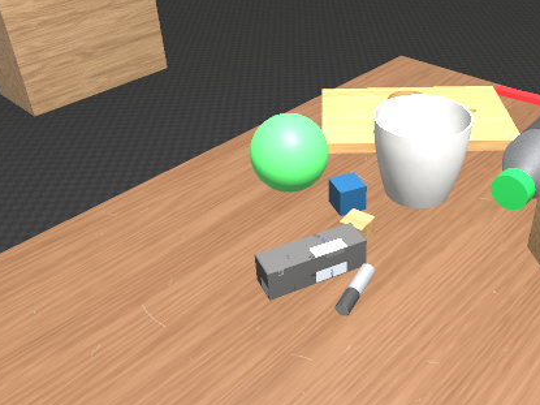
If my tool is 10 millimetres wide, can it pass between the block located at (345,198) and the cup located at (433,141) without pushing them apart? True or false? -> True
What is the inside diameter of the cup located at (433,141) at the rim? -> 75 millimetres
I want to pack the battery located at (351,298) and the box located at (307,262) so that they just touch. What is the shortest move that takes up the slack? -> 4 millimetres
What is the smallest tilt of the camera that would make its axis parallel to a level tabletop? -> 35 deg
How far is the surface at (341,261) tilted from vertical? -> 0 deg
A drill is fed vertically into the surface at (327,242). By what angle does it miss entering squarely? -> 0 deg
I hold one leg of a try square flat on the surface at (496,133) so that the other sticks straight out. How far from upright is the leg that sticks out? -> 1 deg
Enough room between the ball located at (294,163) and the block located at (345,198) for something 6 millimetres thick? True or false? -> True
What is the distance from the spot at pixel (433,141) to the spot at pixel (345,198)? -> 84 millimetres
